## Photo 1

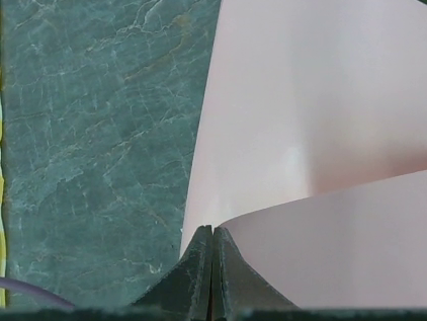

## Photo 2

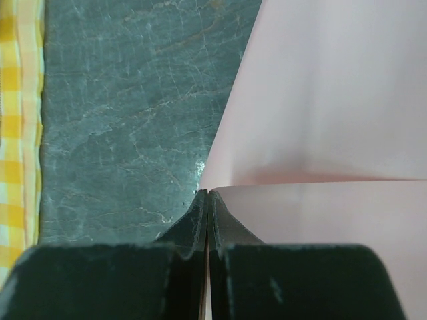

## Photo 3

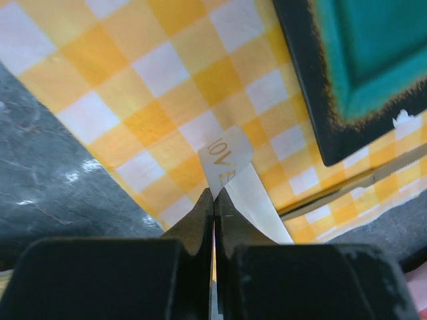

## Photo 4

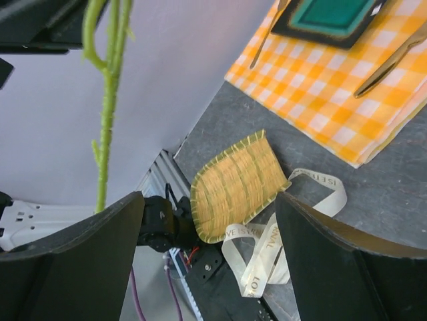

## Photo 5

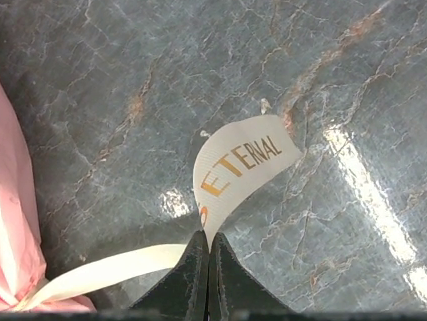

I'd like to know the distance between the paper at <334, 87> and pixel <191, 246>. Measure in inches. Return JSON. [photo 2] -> {"value_in": 6.2}
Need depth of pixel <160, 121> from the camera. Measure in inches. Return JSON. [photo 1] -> {"value_in": 12.6}
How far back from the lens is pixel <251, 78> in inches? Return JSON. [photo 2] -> {"value_in": 7.6}
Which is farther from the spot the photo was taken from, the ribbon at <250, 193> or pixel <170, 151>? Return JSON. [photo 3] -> {"value": "ribbon at <250, 193>"}
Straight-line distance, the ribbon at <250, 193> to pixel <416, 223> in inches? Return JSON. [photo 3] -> {"value_in": 10.8}
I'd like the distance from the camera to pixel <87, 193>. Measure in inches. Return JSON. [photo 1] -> {"value_in": 13.4}
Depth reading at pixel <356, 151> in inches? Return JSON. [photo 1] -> {"value_in": 10.3}
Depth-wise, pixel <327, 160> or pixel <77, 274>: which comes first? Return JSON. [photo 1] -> {"value": "pixel <327, 160>"}
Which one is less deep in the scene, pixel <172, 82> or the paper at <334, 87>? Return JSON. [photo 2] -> {"value": "paper at <334, 87>"}
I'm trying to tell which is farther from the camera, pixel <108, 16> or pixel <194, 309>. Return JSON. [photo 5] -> {"value": "pixel <108, 16>"}
